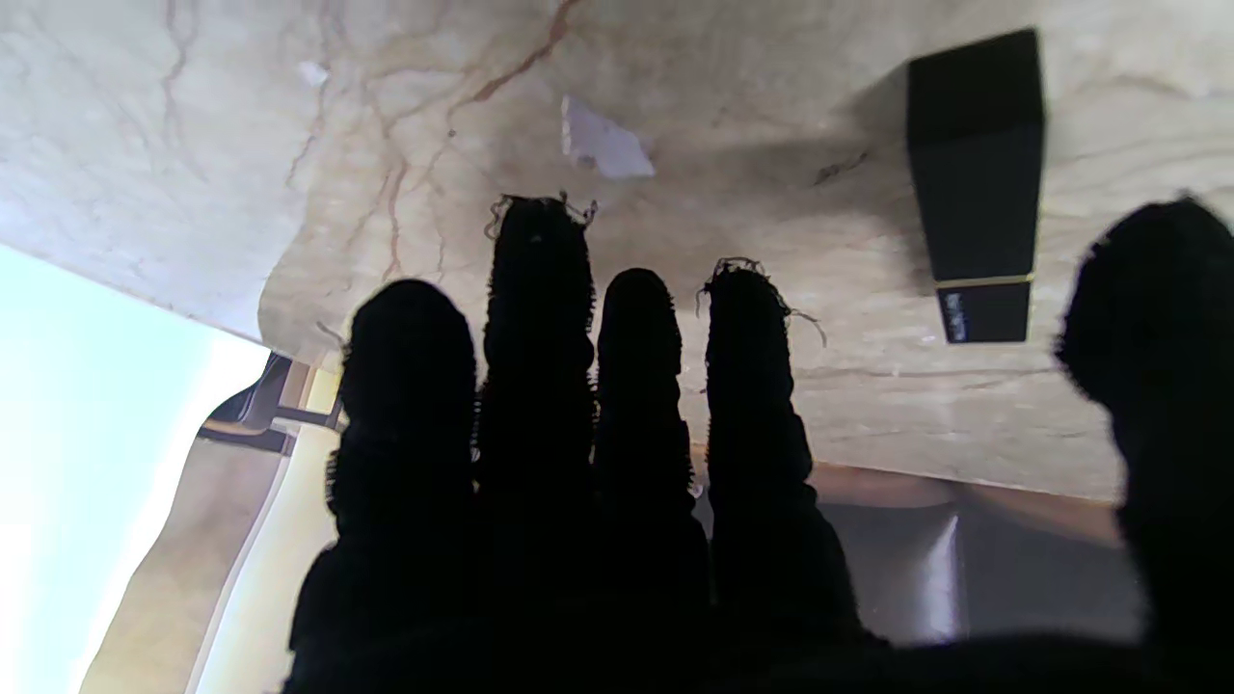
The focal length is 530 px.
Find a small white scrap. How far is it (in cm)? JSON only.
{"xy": [603, 144], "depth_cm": 12.6}
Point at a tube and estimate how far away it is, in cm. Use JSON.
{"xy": [974, 183], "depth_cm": 9.7}
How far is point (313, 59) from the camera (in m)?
0.120
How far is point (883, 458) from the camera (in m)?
0.373
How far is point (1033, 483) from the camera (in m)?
0.368
